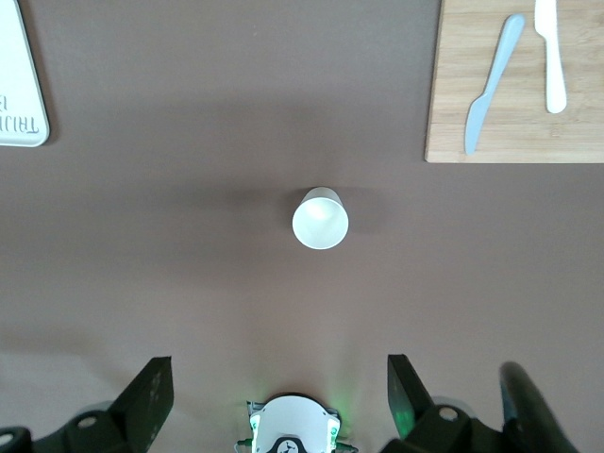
Q: The gripper needs to line up with the cup; what side-to-side move does that take? A rough figure will do.
A: 4 centimetres right.
Q: Forward distance along the approach axis, fingertips to the cup? A rough figure will do.
A: 35 centimetres.
